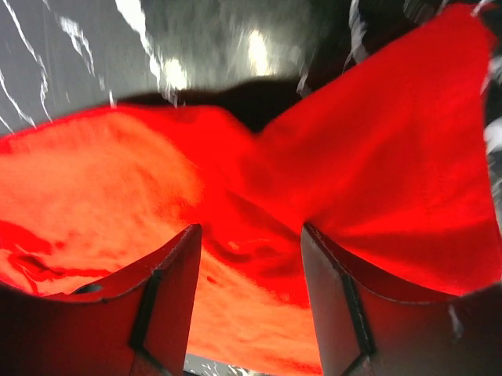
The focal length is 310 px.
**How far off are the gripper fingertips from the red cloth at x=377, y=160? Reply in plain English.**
Distance is 2.6 inches.

